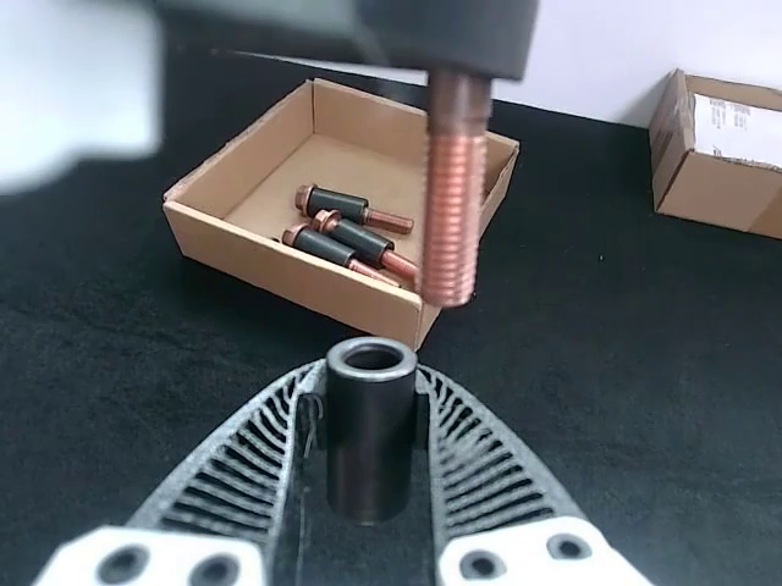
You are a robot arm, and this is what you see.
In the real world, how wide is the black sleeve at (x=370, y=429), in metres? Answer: 0.019 metres
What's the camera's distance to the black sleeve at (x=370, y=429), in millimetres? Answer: 116 millimetres
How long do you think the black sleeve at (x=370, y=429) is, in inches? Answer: 1.6 inches
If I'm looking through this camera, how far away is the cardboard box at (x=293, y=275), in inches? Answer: 11.4 inches
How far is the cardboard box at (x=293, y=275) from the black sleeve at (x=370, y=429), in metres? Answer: 0.183 metres
